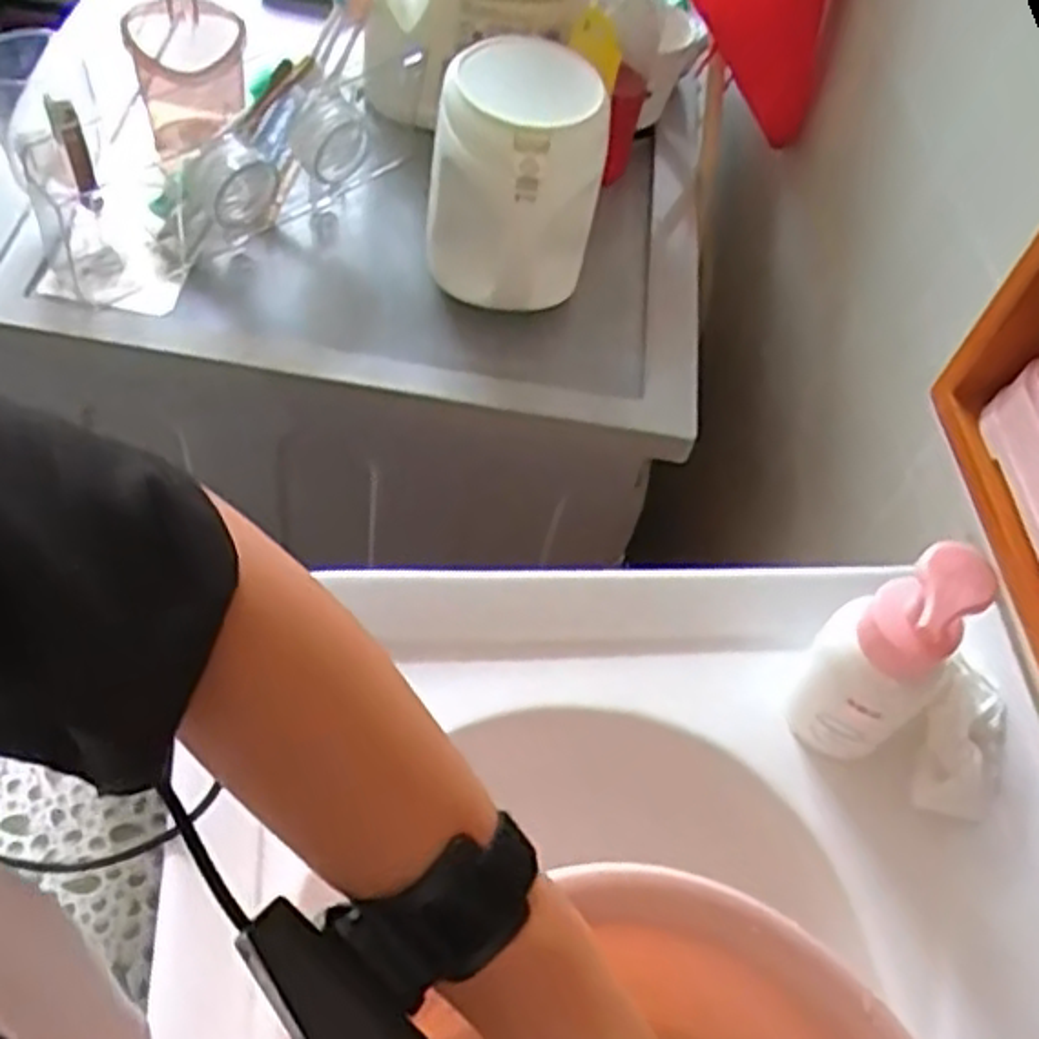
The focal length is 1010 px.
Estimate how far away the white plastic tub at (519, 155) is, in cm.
75.8
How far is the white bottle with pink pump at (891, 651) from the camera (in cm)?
51.8
